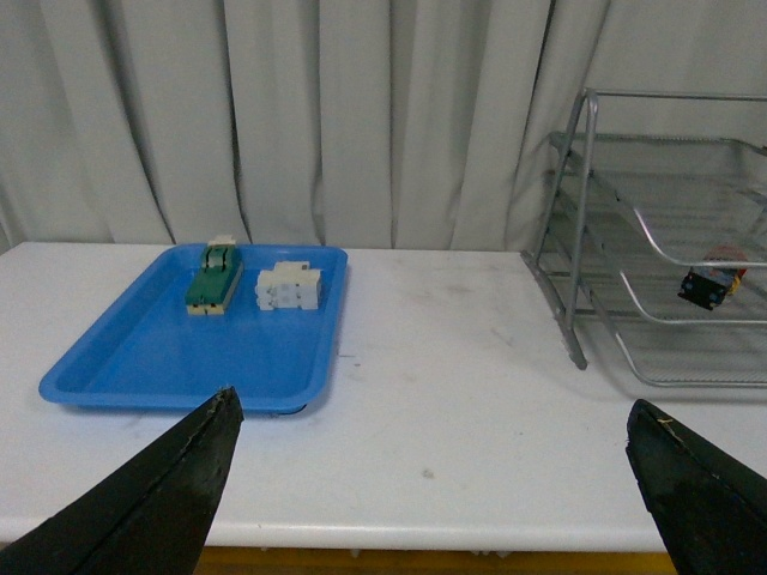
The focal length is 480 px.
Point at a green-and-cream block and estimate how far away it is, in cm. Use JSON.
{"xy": [213, 279], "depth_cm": 60.9}
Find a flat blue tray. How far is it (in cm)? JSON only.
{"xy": [157, 361], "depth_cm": 51.6}
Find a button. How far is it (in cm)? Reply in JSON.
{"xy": [713, 284], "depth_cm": 46.1}
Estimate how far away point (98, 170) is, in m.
0.67
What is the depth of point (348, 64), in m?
0.59
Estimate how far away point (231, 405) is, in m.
0.10
